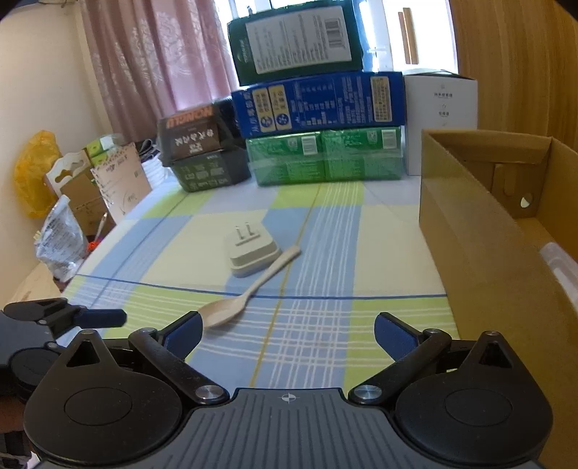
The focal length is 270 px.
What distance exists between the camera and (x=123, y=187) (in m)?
1.08

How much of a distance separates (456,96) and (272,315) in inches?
16.50

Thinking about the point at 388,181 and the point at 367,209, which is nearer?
the point at 367,209

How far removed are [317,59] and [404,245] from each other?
0.29 m

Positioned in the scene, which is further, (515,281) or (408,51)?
(408,51)

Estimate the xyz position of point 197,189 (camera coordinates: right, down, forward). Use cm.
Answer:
(-19.0, -12.5, 53.3)

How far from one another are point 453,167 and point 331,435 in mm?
208

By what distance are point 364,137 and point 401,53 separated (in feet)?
2.31

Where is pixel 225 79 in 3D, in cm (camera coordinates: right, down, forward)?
(-33.8, -91.3, 121.7)

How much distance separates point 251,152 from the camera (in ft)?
1.46

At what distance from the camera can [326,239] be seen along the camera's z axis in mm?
338

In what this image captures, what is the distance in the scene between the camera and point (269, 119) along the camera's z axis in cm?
40.7

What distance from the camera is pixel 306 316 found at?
25.3 centimetres

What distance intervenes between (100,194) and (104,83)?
41.62 inches

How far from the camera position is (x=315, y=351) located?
221 mm

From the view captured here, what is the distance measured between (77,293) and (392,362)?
0.47 metres

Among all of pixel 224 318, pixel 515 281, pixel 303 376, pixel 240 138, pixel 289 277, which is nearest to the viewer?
pixel 515 281

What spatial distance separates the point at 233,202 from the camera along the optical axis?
18.40 inches

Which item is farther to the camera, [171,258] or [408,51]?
[408,51]

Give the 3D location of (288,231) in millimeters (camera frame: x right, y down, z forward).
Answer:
(0, -24, 366)

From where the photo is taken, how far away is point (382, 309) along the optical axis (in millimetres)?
240

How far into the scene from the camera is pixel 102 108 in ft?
4.60

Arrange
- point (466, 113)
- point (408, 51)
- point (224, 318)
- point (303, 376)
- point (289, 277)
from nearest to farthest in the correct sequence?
point (303, 376), point (224, 318), point (289, 277), point (466, 113), point (408, 51)
